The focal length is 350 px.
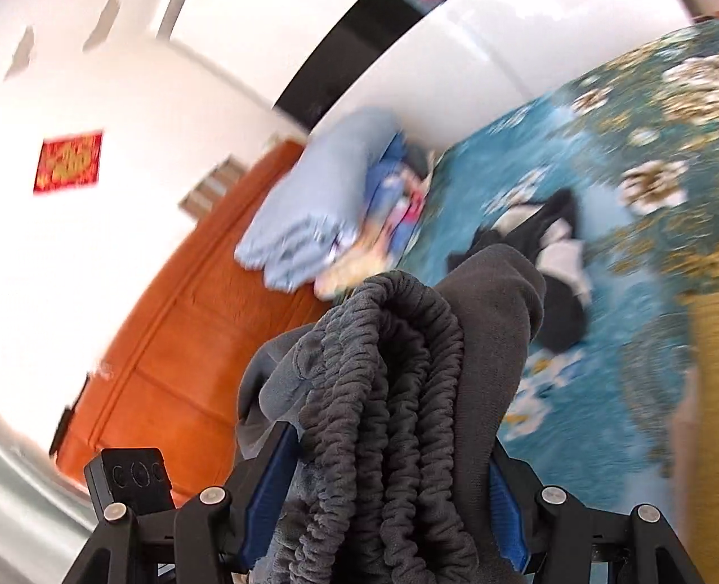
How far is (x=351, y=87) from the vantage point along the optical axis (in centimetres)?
158.4

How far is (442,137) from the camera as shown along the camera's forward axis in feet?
5.343

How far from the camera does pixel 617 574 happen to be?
0.039 meters

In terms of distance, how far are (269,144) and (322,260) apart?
40.66 inches

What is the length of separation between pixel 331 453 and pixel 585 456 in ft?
1.243

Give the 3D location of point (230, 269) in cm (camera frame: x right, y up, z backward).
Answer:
(-46.5, 9.1, -118.5)

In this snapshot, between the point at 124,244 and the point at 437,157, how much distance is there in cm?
147.1

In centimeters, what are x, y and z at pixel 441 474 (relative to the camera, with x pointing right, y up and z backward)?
(2.2, -4.8, -8.1)

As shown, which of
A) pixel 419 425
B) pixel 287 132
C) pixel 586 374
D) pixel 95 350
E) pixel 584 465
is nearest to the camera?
pixel 419 425

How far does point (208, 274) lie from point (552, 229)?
1061mm

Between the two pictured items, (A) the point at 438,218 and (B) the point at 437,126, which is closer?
(A) the point at 438,218

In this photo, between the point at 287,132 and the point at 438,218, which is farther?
the point at 287,132

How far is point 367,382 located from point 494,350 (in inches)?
1.65

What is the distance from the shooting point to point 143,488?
0.630 ft

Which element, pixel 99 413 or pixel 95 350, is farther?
pixel 95 350

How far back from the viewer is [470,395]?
94 mm

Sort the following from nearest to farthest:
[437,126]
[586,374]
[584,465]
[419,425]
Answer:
[419,425], [584,465], [586,374], [437,126]

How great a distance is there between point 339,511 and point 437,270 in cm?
84.6

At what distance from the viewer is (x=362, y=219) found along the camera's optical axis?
1.009 m

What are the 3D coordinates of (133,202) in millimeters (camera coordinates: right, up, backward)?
(-959, 415, -1213)

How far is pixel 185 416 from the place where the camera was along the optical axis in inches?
35.63

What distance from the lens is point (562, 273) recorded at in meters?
0.457

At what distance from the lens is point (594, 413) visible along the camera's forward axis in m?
0.332
